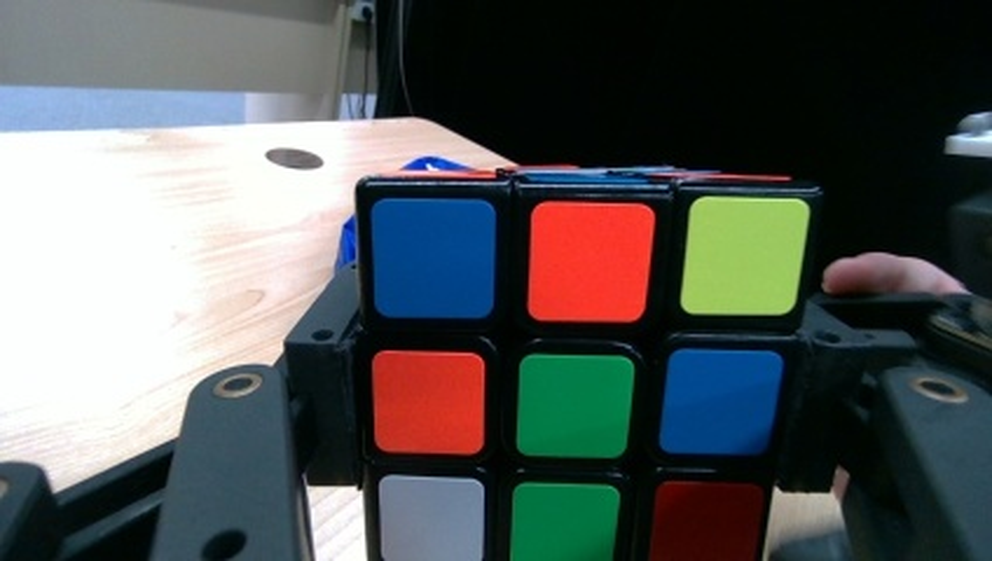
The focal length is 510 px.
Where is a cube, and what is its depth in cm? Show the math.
Location: (579, 375)
Endpoints: (517, 404), (629, 408)
Apparent size = √((629 − 517)² + (408 − 404)²) = 112 px
Physical size ≈ 1.7 cm
Distance from the camera = focal length × physical size / apparent size = 510 × 1.7 / 112 = 7.7 cm
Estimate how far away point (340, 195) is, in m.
0.414
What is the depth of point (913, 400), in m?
0.062
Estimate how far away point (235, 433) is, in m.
0.061
